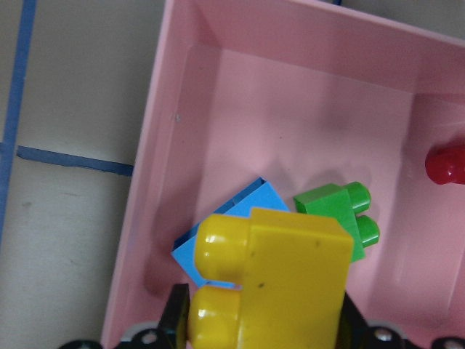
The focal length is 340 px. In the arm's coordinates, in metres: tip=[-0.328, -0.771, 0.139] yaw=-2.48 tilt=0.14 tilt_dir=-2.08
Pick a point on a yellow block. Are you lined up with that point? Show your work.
Yellow block: at (273, 279)
Where the gripper would land: (260, 296)
Gap right in the picture ≈ -0.003 m
Gap up in the picture ≈ 0.022 m
Picture right, in the arm's axes = (cos(yaw), sin(yaw)) = (cos(-2.48), sin(-2.48)) = (-0.789, -0.614)
Picture up, in the arm's axes = (-sin(yaw), cos(yaw)) = (0.614, -0.789)
Move = gap right · picture right + gap up · picture up = -0.003 · (-0.789, -0.614) + 0.022 · (0.614, -0.789) = (0.016, -0.016) m
Target = tip + move = (-0.328, -0.771) + (0.016, -0.016) = (-0.312, -0.787) m
Distance to move = √(0.016² + (-0.016)²) = 0.023 m
Lined up (within 0.02 m)? 0.023 ≥ 0.02, so no
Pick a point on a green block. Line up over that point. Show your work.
Green block: at (341, 211)
Where the gripper would land: (260, 296)
Gap right in the picture ≈ 0.088 m
Gap up in the picture ≈ 0.020 m
Picture right, in the arm's axes = (cos(yaw), sin(yaw)) = (cos(-2.48), sin(-2.48)) = (-0.789, -0.614)
Picture up, in the arm's axes = (-sin(yaw), cos(yaw)) = (0.614, -0.789)
Move = gap right · picture right + gap up · picture up = 0.088 · (-0.789, -0.614) + 0.020 · (0.614, -0.789) = (-0.057, -0.070) m
Target = tip + move = (-0.328, -0.771) + (-0.057, -0.070) = (-0.385, -0.841) m
Distance to move = √((-0.057)² + (-0.070)²) = 0.090 m
Lined up to begin with (within 0.02 m)? 0.090 ≥ 0.02, so no
